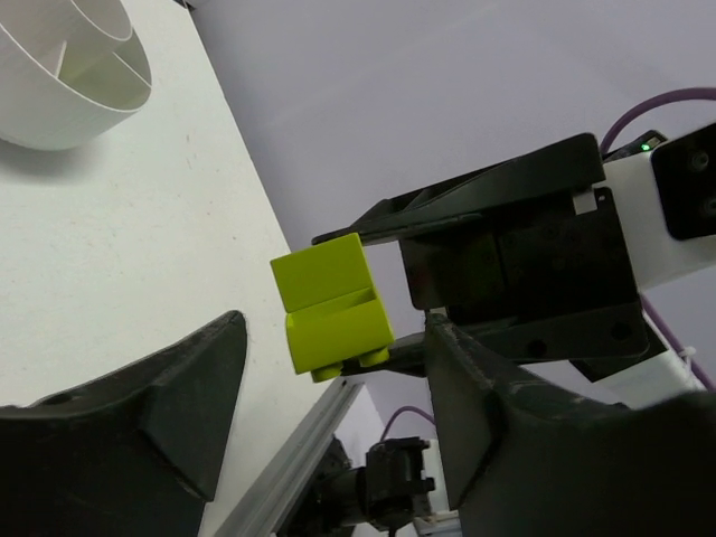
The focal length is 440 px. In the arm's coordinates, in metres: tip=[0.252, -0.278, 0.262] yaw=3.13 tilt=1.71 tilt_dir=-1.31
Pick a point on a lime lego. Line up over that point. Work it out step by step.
Lime lego: at (330, 307)
Where the gripper would land: (333, 322)
Gap right in the picture ≈ -0.006 m
Gap up in the picture ≈ 0.000 m
Picture right, in the arm's axes = (cos(yaw), sin(yaw)) = (cos(3.13), sin(3.13)) = (-1.000, 0.012)
Picture up, in the arm's axes = (-sin(yaw), cos(yaw)) = (-0.012, -1.000)
Move = gap right × picture right + gap up × picture up = -0.006 × (-1.000, 0.012) + 0.000 × (-0.012, -1.000) = (0.006, 0.000) m
Goal = tip + move = (0.252, -0.278) + (0.006, 0.000) = (0.258, -0.278) m
Length of the move = √(0.006² + 0.000²) = 0.006 m
Already lined up (within 0.02 m)? 0.006 < 0.02, so yes
